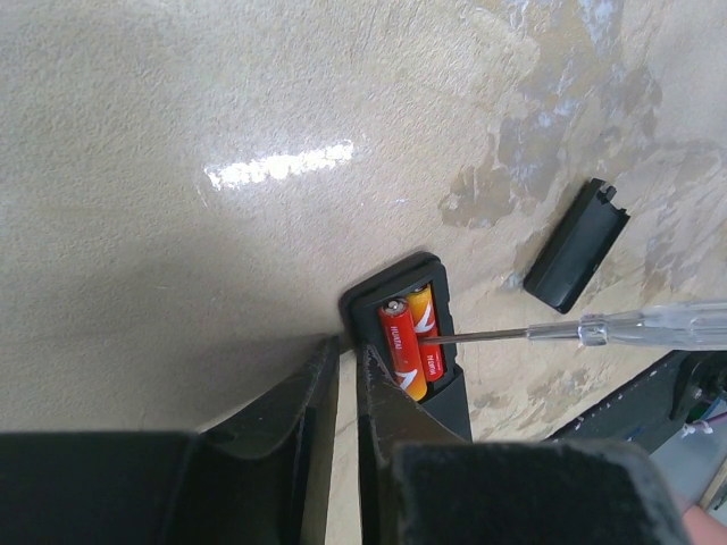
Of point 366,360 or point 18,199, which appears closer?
point 18,199

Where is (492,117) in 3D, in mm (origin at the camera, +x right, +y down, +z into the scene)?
(40, -53, 147)

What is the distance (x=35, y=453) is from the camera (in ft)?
0.107

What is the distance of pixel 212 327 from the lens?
0.124 m

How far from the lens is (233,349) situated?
0.131 m

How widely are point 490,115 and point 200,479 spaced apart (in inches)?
5.41

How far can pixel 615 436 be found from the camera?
0.345 m

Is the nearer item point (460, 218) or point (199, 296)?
point (199, 296)

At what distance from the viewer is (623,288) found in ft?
0.832

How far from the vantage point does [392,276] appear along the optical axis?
0.485ft

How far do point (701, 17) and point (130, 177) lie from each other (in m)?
0.230

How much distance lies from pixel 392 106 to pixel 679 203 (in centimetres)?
20.9

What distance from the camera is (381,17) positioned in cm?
11.3

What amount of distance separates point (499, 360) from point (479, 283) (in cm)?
5.4

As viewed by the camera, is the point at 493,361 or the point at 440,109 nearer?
the point at 440,109

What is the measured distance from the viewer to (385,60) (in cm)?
11.8

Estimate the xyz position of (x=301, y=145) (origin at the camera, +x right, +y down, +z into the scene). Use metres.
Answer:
(-0.018, -0.034, 0.116)
